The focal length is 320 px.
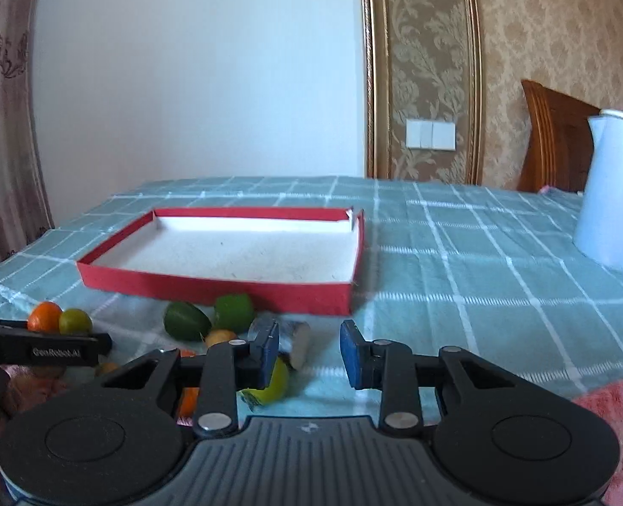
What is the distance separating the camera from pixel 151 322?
0.872 feet

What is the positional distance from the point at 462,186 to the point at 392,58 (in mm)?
446

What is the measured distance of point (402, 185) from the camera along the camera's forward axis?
678 millimetres

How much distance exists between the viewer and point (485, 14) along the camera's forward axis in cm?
76.1

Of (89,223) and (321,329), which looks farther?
(89,223)

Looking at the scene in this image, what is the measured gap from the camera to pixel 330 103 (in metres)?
0.921

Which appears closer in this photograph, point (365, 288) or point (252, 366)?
point (252, 366)

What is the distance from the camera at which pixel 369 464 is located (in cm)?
4.5

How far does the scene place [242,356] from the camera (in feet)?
0.319

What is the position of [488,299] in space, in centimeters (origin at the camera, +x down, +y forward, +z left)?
(4.7, 28.5, -17.9)

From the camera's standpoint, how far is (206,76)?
85.0 cm

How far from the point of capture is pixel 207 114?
90.2cm

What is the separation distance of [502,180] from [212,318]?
115.7cm

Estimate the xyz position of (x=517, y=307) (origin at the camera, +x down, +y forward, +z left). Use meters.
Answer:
(0.054, 0.268, -0.206)

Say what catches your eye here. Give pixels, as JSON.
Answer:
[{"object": "yellow-green round fruit", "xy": [276, 383]}, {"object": "tall white kettle", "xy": [610, 206]}]

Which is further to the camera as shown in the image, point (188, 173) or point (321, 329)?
point (188, 173)

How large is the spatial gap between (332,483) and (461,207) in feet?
1.919

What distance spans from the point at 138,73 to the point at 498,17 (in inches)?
50.17
